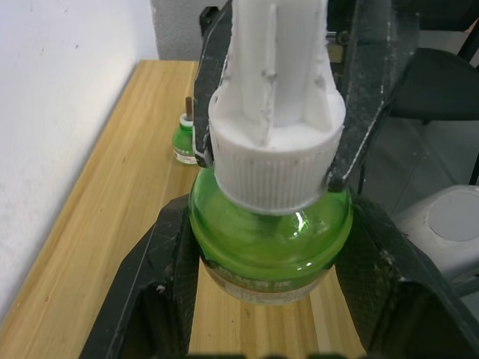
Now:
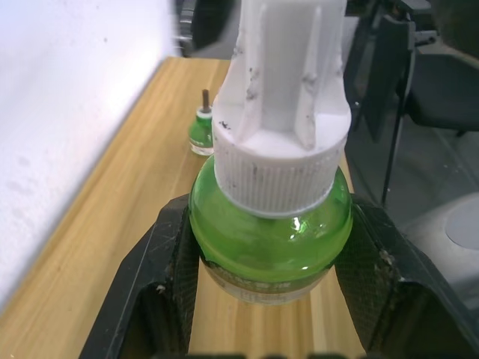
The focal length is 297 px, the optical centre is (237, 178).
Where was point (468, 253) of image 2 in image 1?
[450, 245]
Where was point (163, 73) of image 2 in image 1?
[138, 78]
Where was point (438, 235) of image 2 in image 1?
[422, 229]
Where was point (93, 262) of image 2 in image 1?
[84, 285]
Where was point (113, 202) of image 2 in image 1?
[99, 219]
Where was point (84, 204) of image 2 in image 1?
[68, 224]
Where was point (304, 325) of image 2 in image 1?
[307, 331]
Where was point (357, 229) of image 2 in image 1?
on the gripper
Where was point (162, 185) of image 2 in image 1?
[149, 198]
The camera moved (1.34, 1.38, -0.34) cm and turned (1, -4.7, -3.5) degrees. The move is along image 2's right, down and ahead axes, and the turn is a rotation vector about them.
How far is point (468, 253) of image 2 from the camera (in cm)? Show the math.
In image 1: (450, 245)
Lens distortion: too large to triangulate
Depth ≈ 27.1 cm
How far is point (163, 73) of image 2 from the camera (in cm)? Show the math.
In image 1: (138, 78)
Lens distortion: small
Corrected for the turn = (138, 78) rotated by (-1, 4.7, 3.5) degrees = (171, 81)
Parallax in x = 171 - 163 = 8 px, too small to triangulate
Depth ≈ 51.7 cm
